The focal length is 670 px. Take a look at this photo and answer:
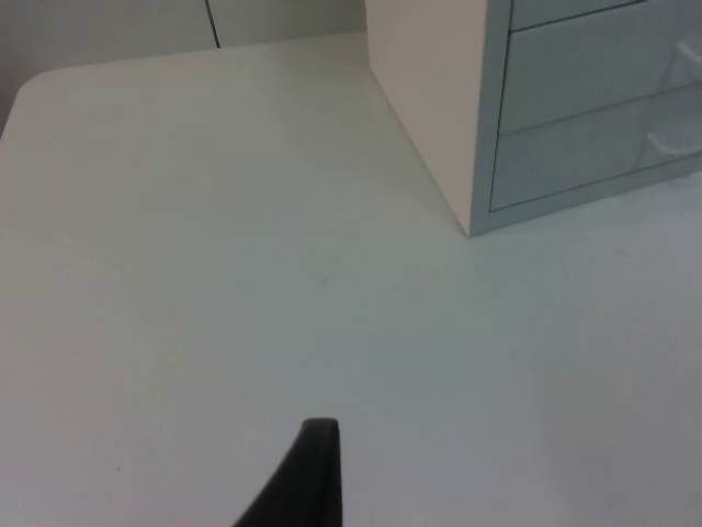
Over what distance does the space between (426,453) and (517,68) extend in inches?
9.66

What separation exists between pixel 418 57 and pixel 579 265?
0.667 feet

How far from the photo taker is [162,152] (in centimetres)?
63.3

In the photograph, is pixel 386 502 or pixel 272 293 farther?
pixel 272 293

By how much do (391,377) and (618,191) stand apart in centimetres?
25.2

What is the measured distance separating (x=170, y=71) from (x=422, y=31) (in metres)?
0.334

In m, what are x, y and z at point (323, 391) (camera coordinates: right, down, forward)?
(-0.022, 0.078, 0.450)

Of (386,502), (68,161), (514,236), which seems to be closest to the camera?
(386,502)

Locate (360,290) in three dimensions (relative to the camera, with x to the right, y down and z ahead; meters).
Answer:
(0.004, 0.011, 0.506)

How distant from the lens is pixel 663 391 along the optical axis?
43.4cm

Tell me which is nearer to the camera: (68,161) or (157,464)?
(157,464)

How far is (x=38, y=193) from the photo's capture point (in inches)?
23.86

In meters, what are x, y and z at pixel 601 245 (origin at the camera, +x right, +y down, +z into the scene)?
(0.188, -0.023, 0.518)

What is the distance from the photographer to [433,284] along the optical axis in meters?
0.504

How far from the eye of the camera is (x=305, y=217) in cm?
56.1

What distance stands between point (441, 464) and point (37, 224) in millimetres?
398

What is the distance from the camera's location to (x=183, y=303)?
1.670ft

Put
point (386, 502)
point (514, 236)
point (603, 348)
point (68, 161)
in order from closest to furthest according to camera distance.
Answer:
point (386, 502)
point (603, 348)
point (514, 236)
point (68, 161)

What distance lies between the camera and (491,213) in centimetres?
51.9

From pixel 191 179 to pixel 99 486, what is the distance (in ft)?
0.938

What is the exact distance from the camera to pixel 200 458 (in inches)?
16.75

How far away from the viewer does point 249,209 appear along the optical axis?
0.573 m
